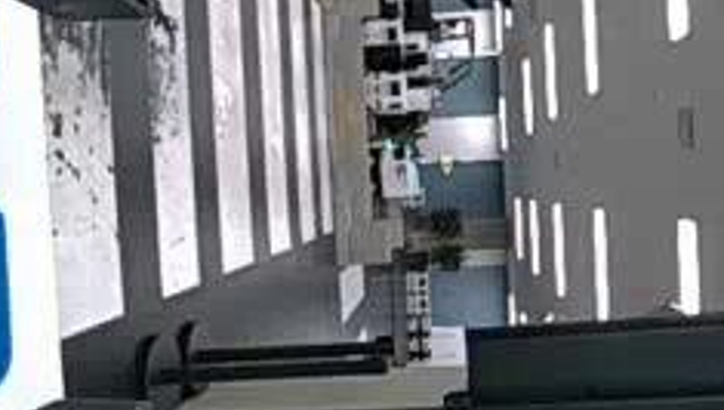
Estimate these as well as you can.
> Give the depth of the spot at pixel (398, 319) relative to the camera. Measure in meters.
11.48 meters
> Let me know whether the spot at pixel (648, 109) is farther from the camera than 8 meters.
No
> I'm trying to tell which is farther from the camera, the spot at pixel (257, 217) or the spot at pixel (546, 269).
The spot at pixel (546, 269)
